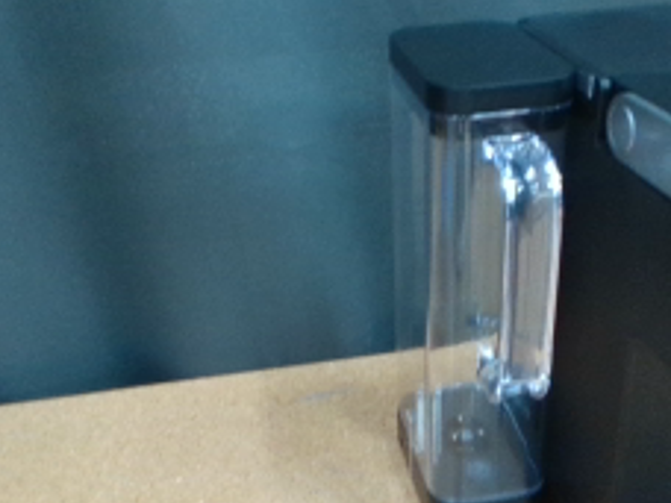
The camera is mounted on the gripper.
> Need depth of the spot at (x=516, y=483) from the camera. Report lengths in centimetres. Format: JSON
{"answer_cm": 57.4}
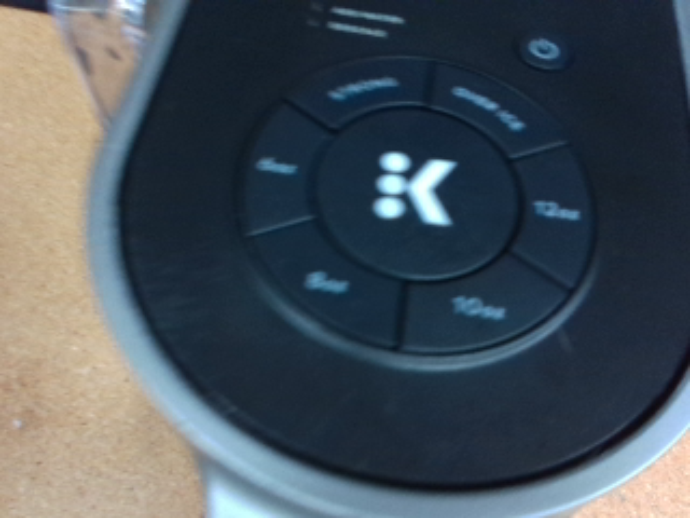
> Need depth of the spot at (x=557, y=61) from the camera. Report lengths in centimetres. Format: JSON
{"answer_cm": 14.5}
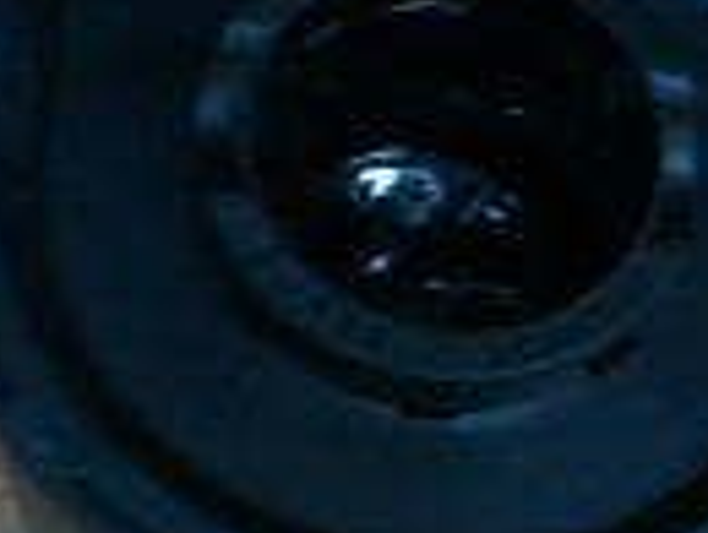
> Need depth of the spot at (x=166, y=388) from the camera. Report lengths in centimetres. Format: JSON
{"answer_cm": 18.3}
